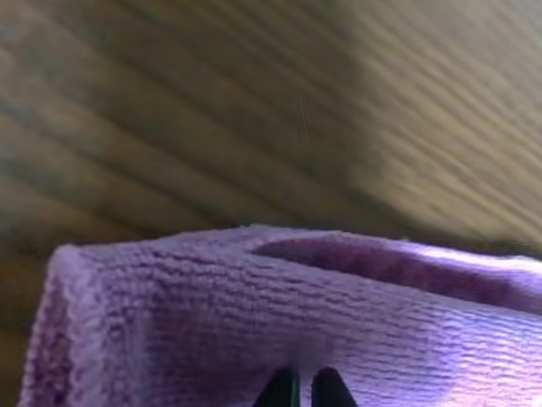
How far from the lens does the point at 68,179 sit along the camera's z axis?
10.2 centimetres

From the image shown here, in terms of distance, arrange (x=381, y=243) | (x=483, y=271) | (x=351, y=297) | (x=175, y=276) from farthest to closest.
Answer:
(x=483, y=271) → (x=381, y=243) → (x=351, y=297) → (x=175, y=276)

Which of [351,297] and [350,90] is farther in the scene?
[350,90]

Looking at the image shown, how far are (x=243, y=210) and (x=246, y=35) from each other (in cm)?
4.4

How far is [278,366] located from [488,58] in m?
0.133

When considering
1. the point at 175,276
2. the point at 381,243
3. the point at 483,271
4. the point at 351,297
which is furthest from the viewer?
the point at 483,271

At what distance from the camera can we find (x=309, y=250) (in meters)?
0.111

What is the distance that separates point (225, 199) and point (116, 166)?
27 millimetres

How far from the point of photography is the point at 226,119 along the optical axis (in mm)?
119

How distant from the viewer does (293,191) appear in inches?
5.07

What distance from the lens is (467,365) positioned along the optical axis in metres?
0.125

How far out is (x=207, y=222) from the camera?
0.385ft

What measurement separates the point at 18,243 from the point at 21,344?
0.068 ft

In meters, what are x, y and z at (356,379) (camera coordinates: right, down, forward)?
(0.020, 0.041, 0.107)

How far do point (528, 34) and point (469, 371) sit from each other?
0.129 meters

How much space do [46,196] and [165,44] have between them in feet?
0.139

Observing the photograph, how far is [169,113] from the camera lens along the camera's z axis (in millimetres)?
112

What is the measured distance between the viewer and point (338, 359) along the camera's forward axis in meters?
0.104

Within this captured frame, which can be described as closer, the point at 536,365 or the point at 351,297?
the point at 351,297

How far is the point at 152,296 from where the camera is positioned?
83mm

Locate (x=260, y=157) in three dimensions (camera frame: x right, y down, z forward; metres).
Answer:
(-0.002, -0.012, 0.124)

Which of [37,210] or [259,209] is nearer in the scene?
[37,210]

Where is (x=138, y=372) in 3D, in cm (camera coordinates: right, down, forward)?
(-2.3, 3.0, 8.4)
